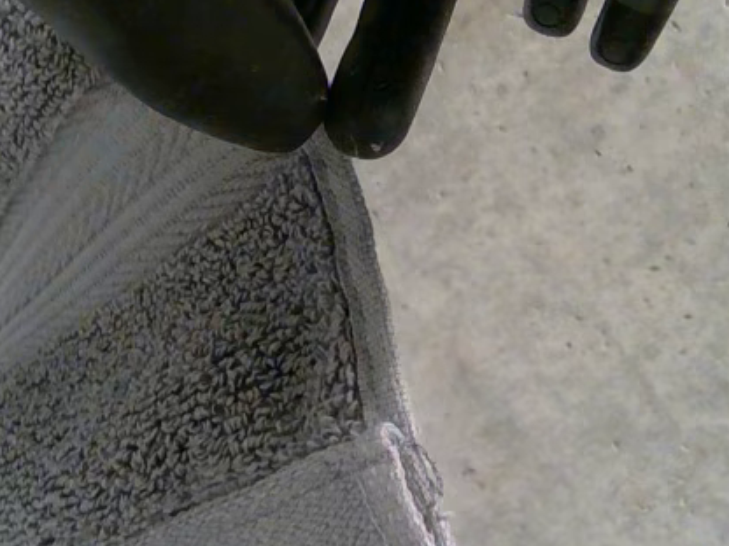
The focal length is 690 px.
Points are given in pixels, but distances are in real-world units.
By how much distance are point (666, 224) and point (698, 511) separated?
0.26 metres

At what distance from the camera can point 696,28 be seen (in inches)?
24.73

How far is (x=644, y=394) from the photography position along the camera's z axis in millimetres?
656

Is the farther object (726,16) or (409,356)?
(409,356)

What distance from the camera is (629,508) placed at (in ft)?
2.18

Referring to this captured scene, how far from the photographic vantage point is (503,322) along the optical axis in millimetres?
704

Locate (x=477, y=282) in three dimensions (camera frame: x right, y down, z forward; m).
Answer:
(0.115, 0.009, 0.713)

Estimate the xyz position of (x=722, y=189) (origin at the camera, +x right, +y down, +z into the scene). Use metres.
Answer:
(0.325, -0.076, 0.625)

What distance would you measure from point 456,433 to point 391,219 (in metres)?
0.23

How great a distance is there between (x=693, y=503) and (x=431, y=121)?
1.442 ft

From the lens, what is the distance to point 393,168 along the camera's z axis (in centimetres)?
74.5

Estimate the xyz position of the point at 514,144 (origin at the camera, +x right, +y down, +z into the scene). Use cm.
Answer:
(15.2, -13.1, 69.5)

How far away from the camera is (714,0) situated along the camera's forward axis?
0.62 m

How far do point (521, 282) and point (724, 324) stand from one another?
18.4 cm

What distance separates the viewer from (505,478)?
709 mm

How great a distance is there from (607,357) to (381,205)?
0.28 metres

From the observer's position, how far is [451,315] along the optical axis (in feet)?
2.38

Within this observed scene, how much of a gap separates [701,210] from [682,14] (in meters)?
0.19

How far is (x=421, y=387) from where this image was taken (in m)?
0.74
